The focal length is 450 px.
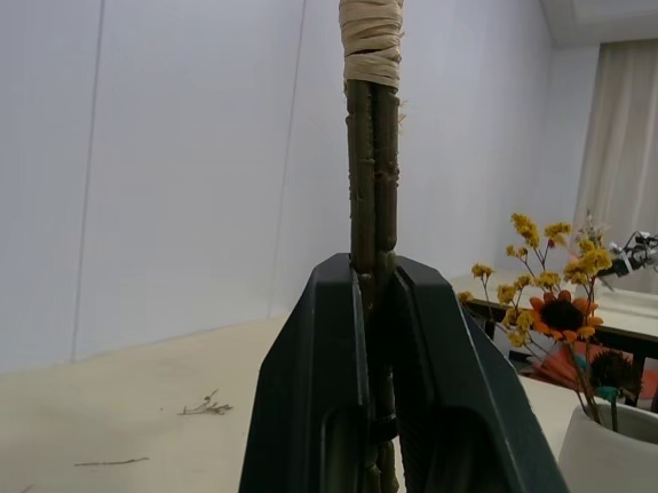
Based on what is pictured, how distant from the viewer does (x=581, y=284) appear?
293mm

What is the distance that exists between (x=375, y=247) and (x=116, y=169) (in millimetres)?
578

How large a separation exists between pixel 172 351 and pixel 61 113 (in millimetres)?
329

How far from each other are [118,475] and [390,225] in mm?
367

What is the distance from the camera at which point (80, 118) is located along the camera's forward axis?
533mm

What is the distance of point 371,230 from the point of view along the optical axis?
3.30 inches

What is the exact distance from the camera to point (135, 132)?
1.928ft

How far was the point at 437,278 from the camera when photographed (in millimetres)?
77

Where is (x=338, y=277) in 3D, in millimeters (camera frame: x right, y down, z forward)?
(2, 5, 76)

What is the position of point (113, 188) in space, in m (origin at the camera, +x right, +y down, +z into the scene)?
(-0.276, -0.075, 0.582)

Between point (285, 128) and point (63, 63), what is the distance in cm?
37.4

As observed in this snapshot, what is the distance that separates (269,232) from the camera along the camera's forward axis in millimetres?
824

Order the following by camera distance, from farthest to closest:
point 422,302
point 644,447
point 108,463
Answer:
1. point 108,463
2. point 644,447
3. point 422,302

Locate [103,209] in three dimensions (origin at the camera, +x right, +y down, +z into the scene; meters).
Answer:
(-0.288, -0.047, 0.579)

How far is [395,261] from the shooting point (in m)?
0.086

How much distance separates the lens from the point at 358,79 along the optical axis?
0.083 metres

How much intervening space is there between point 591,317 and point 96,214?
55.3cm

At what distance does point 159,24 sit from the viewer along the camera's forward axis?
58.6cm

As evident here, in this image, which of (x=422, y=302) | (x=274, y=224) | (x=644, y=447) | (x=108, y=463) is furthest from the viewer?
(x=274, y=224)

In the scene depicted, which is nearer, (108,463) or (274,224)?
(108,463)

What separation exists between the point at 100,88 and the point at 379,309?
57.6 centimetres

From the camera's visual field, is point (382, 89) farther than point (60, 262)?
No

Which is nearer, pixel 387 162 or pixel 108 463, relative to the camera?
pixel 387 162
